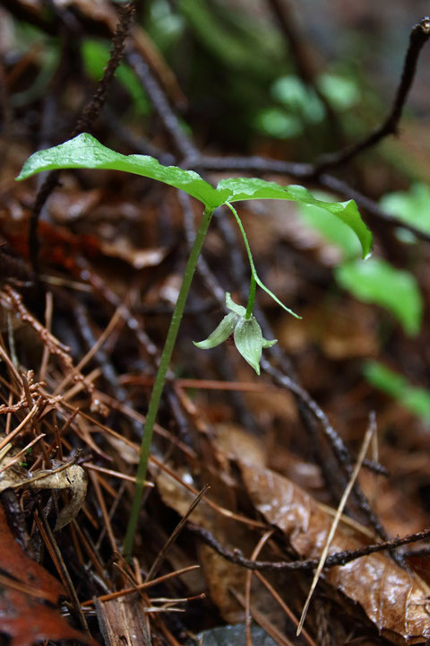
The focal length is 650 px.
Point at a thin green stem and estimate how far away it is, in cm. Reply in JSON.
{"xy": [161, 379], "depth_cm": 17.2}
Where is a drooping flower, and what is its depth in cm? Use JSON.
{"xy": [240, 335], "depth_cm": 16.1}
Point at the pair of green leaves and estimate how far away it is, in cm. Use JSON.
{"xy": [210, 200], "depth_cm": 15.5}
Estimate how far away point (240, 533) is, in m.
0.20
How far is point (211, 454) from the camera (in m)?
0.22
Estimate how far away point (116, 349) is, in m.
0.26
